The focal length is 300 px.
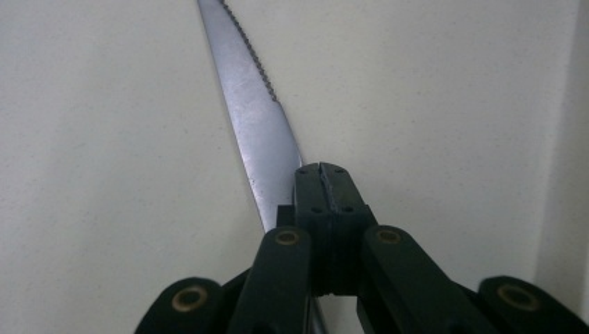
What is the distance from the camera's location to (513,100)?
0.126 meters

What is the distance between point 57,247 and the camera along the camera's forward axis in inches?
4.44

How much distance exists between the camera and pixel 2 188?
11.7 cm

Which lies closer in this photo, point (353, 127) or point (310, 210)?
point (310, 210)

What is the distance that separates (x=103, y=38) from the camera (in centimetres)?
12.8

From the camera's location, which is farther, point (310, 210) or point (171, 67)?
point (171, 67)

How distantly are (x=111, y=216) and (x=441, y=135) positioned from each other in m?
0.134

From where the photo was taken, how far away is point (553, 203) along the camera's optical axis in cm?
11.7

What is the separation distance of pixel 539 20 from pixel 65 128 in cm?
20.8

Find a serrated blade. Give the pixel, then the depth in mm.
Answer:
[253, 118], 109 mm

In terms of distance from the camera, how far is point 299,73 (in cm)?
12.7

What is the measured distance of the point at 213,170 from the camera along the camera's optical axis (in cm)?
11.9

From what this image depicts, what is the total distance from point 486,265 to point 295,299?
0.323 ft

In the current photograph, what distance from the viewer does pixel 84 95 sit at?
124mm

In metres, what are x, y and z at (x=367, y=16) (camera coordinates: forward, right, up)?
(0.132, 0.032, 0.067)

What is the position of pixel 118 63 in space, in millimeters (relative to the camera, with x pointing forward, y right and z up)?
(127, -74, 44)

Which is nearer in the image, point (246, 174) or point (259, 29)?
point (246, 174)
